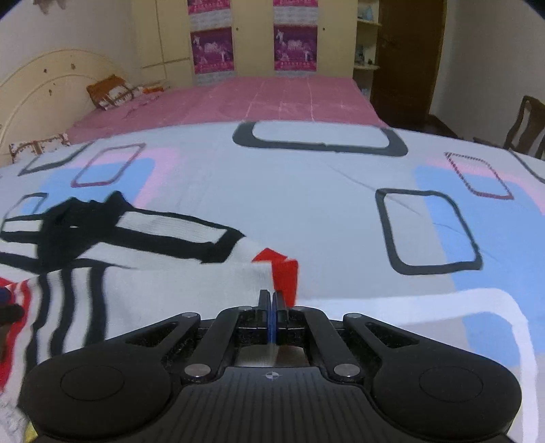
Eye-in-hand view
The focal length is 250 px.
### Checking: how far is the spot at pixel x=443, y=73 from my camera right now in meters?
2.03 m

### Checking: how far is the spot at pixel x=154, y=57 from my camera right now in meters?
1.77 m

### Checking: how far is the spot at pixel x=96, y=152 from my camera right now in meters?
0.36 m

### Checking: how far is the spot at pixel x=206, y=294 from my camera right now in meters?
0.16 m

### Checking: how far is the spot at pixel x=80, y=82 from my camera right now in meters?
1.14 m

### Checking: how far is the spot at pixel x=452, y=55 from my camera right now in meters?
1.79 m

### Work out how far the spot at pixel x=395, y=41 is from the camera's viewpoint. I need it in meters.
1.89 m

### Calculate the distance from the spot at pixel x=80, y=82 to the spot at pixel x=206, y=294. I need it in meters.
1.97 m

